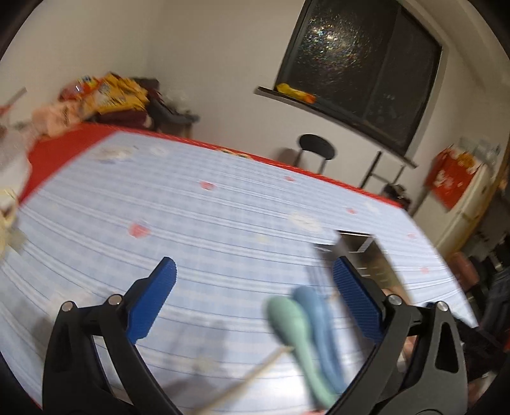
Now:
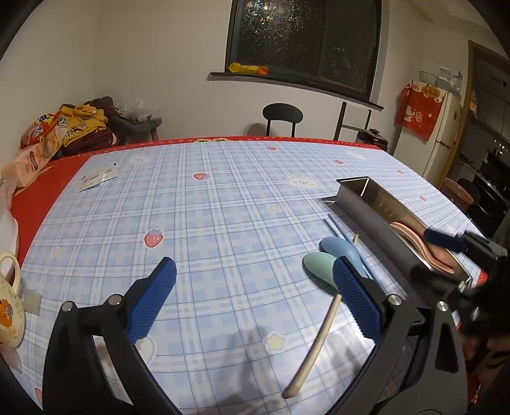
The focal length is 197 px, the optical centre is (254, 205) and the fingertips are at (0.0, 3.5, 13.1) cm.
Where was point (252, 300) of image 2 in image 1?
[201, 319]
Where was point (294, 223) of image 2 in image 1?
[275, 261]
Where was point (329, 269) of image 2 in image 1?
[288, 318]
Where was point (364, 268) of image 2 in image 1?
[326, 328]
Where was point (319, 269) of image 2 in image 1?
[278, 314]
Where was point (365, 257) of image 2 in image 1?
[335, 317]
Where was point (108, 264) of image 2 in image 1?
[92, 236]
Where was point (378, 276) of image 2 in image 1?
[339, 341]
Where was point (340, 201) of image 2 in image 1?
[334, 253]
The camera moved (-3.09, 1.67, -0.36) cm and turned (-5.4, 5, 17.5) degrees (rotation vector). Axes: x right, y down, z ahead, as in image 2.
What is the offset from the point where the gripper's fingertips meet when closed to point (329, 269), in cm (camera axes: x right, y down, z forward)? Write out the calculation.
Match in image 1: (288, 318)
Lens distortion: large, but it mostly cancels out here
Corrected for the turn = (288, 318) rotated by (5.4, -5, -17.5) degrees = (297, 281)
Parallax in x = 297 − 329 = -32 px
Pixels from centre = 297 − 254 = 43 px
Depth = (focal length × move right − pixels from centre × move ahead) ÷ parallax = (197 × (-3.09) − 43 × (-0.36)) ÷ (-32) = (-608.73 − (-15.48)) ÷ (-32) = -593.25 ÷ (-32) = 18.5 cm
Right of the camera ≈ 7.7 cm
Down from the camera ≈ 6.7 cm
From the fingertips = (right, down, depth) − fingertips = (7.7, 6.7, 18.5) − (0.0, 3.5, 13.1) = (7.7, 3.2, 5.4) cm
If I closed now, would that point be between the fingertips? no
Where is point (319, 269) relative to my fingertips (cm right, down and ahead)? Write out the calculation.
Match in image 1: (278, 314)
Lens distortion: large, but it mostly cancels out here
Corrected for the turn = (278, 314) rotated by (5.4, -5, -17.5) degrees = (287, 281)
Parallax in x = 287 − 319 = -32 px
Pixels from centre = 287 − 254 = 33 px
Depth = (focal length × move right − pixels from centre × move ahead) ÷ parallax = (197 × (-3.09) − 33 × (-0.36)) ÷ (-32) = (-608.73 − (-11.88)) ÷ (-32) = -596.85 ÷ (-32) = 18.7 cm
Right of the camera ≈ 6.6 cm
Down from the camera ≈ 6.6 cm
From the fingertips = (right, down, depth) − fingertips = (6.6, 6.6, 18.7) − (0.0, 3.5, 13.1) = (6.6, 3.1, 5.6) cm
If I closed now, would that point be between the fingertips? no
